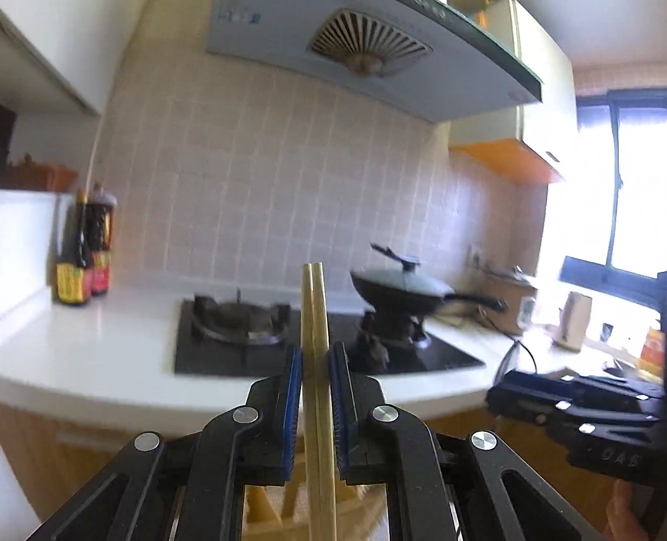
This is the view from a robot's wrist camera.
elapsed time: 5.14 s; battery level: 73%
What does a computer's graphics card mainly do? It mainly processes and renders images to be shown on a display.
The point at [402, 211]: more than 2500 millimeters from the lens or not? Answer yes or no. no
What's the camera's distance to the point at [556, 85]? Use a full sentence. The point at [556, 85] lies at roughly 927 millimeters from the camera.
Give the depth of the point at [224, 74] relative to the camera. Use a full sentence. The point at [224, 74] lies at roughly 802 millimeters from the camera.
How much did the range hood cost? The photo doesn't show what the range hood cost, so I can't tell.
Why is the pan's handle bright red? The pan's handle isn't bright red; it's black.
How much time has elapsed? 5.14 s
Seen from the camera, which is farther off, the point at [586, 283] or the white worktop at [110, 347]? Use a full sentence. For the point at [586, 283] versus the white worktop at [110, 347], the deeper object is the point at [586, 283].
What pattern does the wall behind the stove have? It has a grid of small, pale square tiles.
